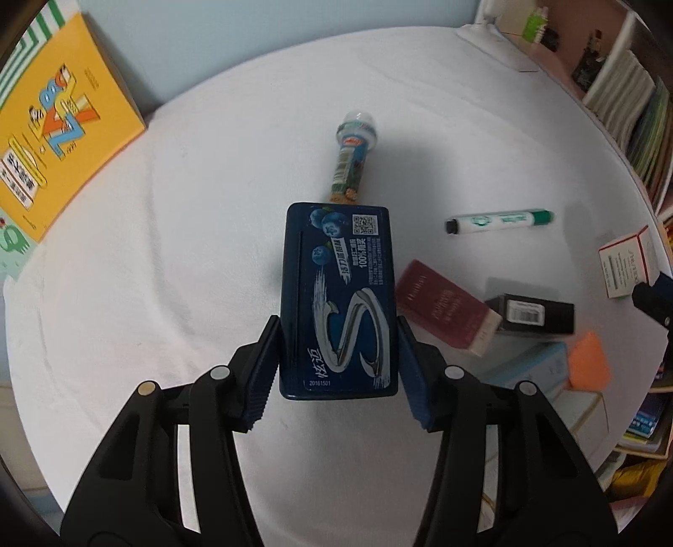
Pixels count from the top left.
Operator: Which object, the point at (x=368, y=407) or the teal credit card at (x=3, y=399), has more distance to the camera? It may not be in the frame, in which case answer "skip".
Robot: skip
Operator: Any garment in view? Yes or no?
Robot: No.
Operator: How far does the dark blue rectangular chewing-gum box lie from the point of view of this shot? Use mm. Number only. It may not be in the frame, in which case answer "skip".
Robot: 106
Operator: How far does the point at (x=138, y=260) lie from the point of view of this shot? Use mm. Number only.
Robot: 182
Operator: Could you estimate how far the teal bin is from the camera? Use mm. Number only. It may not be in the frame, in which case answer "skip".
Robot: skip
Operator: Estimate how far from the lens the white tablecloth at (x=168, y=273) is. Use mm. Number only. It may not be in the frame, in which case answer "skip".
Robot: 176
